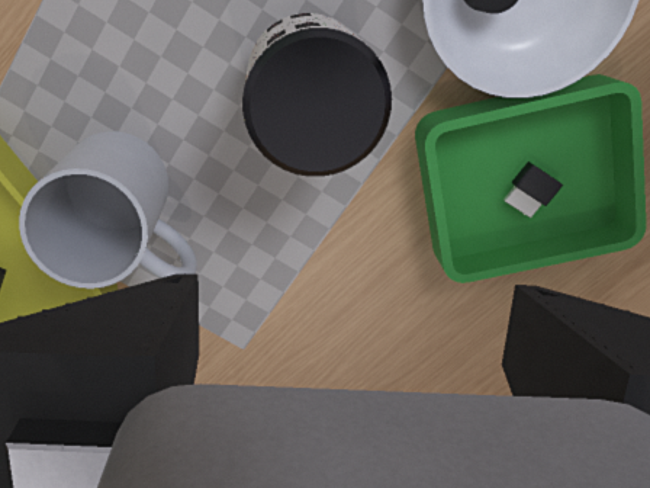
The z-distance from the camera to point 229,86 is 43 centimetres.
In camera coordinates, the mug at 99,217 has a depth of 46 centimetres.
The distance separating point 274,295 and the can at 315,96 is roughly 20 centimetres.
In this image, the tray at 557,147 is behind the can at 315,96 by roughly 13 centimetres.
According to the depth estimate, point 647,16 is 44 centimetres from the camera.
